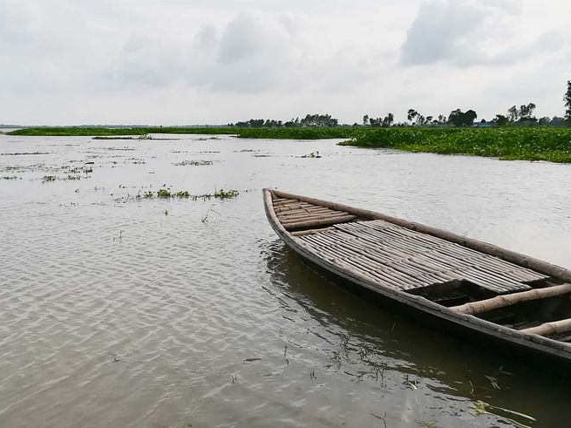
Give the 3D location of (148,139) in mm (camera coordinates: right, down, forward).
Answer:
(-16512, -8956, 56904)

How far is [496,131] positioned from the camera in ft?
120

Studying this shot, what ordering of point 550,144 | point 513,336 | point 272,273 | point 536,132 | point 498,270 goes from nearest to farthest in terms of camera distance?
point 513,336 → point 498,270 → point 272,273 → point 550,144 → point 536,132

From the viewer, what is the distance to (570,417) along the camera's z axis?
3505mm

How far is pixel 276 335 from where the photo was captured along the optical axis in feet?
16.7

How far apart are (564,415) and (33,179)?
1905cm

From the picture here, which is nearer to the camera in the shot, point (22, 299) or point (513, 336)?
point (513, 336)

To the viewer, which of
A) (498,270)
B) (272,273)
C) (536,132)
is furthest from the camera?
(536,132)

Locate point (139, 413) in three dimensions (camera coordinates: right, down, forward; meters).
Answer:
(-1.17, 1.60, 3.76)

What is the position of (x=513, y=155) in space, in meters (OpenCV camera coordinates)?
(12.37, -3.17, 24.82)

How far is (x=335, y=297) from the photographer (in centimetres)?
607

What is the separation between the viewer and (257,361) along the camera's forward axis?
4.54m

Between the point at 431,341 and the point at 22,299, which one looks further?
the point at 22,299

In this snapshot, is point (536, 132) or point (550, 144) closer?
point (550, 144)

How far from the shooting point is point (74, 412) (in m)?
3.76

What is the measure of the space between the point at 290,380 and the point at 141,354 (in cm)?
157

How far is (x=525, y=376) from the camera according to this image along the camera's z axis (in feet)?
13.2

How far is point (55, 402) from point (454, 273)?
415cm

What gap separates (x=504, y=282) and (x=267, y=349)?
2611mm

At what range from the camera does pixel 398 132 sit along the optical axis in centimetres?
3974

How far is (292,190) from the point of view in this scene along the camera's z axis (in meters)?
15.8

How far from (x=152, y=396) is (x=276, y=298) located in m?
2.43

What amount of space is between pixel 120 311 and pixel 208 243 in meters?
3.22
